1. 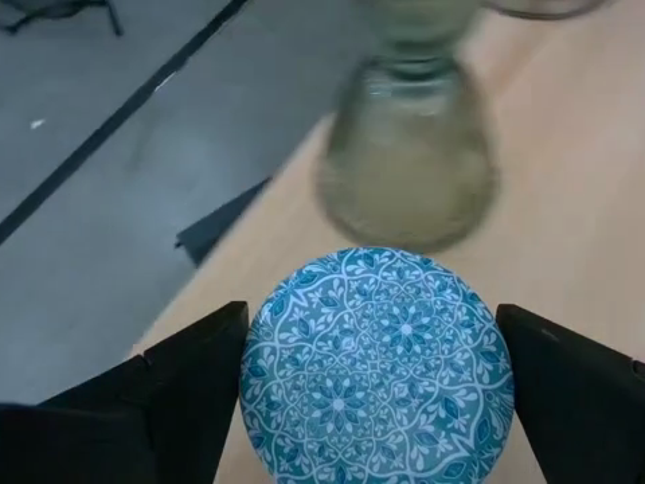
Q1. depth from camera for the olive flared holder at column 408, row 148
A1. Approx. 0.13 m

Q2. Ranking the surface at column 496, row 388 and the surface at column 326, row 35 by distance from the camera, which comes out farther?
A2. The surface at column 326, row 35

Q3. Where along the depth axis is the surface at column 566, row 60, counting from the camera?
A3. Approx. 0.19 m

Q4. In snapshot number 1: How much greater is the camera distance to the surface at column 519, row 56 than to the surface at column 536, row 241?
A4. Approx. 0.04 m

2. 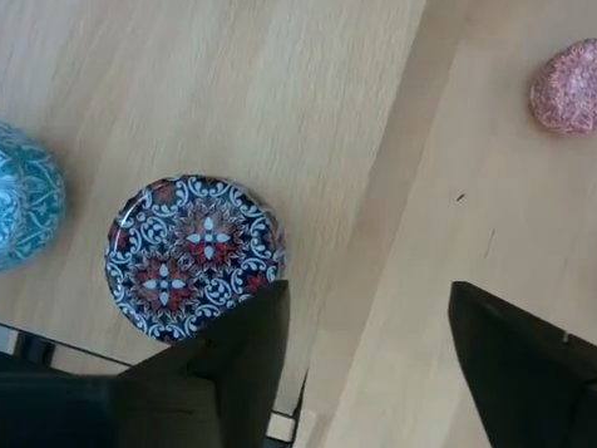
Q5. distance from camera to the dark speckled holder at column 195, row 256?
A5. Approx. 0.14 m

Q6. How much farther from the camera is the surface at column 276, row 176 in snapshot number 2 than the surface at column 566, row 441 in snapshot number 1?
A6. 0.11 m

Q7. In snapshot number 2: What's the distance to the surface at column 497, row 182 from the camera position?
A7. Approx. 0.31 m

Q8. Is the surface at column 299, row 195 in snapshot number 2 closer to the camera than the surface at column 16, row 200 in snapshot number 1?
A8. Yes

